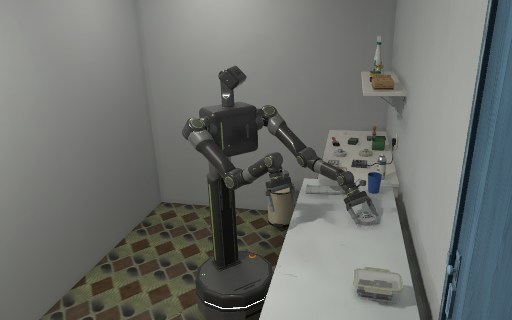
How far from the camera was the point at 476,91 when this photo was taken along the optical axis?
3.099ft

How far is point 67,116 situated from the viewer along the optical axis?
9.011 feet

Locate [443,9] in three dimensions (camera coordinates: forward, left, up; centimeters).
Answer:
(137.6, -66.7, 53.5)

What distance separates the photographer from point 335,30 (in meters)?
3.194

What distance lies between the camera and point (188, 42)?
3.524 meters

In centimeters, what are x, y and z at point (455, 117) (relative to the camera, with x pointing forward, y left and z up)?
(114.7, -59.2, 12.6)

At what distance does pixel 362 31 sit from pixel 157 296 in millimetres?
2586

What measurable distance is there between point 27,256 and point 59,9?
1.648 metres

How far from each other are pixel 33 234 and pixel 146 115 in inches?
64.43

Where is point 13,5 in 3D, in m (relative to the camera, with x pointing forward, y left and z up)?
(2.271, 1.424, 0.907)

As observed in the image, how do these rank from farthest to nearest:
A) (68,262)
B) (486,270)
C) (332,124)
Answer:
(332,124) → (68,262) → (486,270)

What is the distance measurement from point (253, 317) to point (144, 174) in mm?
1960

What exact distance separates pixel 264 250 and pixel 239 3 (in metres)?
2.108

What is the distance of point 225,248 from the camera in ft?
8.385

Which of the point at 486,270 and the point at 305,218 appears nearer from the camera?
the point at 486,270

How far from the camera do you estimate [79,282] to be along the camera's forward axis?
2934mm

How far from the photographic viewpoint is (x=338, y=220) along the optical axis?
5.997 feet

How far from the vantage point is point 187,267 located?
3064mm

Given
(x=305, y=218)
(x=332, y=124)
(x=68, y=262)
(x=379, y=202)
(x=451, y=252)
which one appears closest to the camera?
(x=451, y=252)

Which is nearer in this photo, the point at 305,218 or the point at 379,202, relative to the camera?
the point at 305,218

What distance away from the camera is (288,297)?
1.337 m

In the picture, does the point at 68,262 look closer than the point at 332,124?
Yes

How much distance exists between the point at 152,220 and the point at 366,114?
7.422 feet
